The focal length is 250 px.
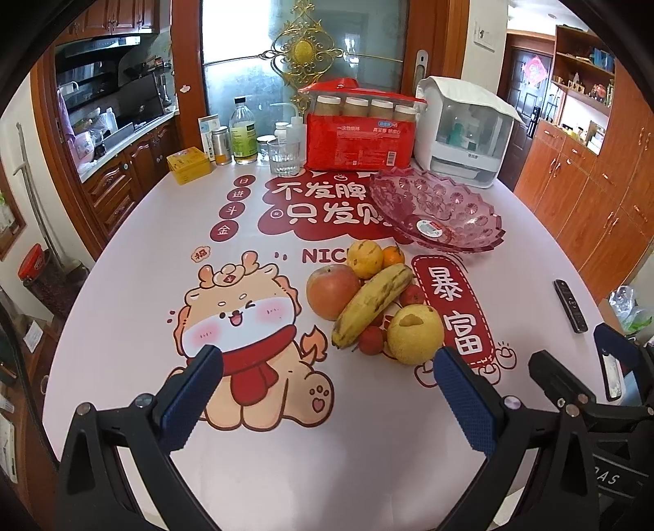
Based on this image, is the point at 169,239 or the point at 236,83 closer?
the point at 169,239

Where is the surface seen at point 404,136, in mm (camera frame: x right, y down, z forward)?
(201, -359, 548)

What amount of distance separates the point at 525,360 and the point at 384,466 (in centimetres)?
26.3

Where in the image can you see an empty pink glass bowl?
(435, 212)

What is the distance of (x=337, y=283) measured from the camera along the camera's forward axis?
0.295 metres

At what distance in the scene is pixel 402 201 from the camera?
498 mm

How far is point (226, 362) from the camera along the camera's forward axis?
0.900 feet

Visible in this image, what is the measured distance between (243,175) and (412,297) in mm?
517

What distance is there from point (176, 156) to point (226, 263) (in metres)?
0.511

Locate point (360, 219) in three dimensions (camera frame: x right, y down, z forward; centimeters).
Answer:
(6.8, -11.0, 47.1)

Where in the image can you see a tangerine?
(393, 257)

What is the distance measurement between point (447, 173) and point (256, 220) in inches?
21.32

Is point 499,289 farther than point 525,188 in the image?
No

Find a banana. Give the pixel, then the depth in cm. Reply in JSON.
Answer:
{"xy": [372, 303], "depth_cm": 27.5}

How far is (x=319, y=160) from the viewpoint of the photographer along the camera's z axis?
57.9 cm

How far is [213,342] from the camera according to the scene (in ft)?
0.954

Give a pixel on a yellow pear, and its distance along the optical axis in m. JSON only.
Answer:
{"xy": [415, 335], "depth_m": 0.253}

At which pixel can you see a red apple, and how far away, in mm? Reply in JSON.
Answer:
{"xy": [332, 291], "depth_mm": 293}

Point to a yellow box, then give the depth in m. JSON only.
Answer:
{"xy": [189, 165], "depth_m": 0.557}

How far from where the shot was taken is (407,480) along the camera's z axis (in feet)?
0.620

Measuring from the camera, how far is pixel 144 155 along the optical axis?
128.5 cm

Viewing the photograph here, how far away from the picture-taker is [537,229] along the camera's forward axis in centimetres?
51.8

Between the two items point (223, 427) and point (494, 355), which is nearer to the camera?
point (223, 427)
